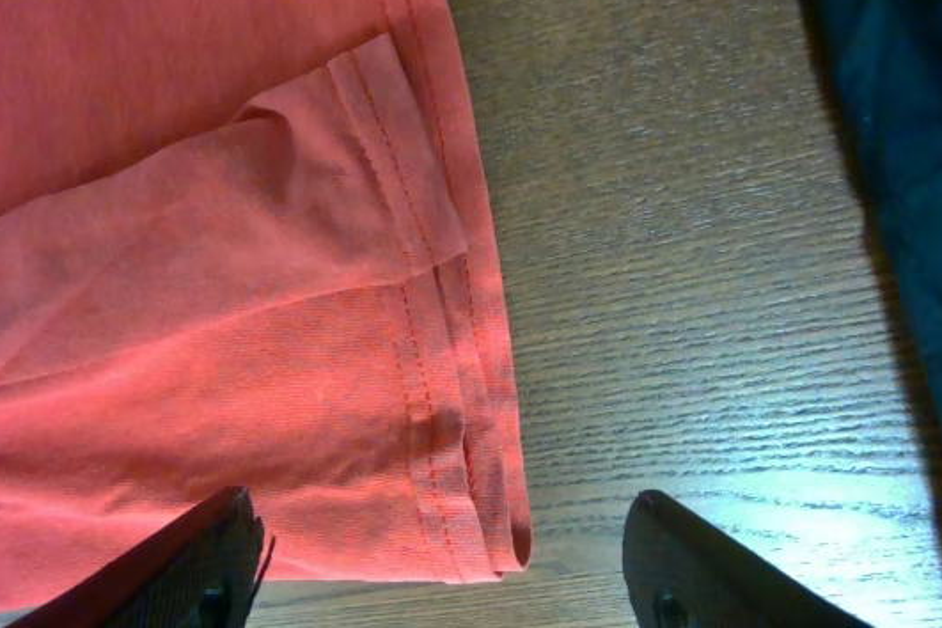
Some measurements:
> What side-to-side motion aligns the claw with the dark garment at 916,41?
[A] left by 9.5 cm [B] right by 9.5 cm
B
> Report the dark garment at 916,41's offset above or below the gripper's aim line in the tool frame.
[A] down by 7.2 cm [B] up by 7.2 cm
B
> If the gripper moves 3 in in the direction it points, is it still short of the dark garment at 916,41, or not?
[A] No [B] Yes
A
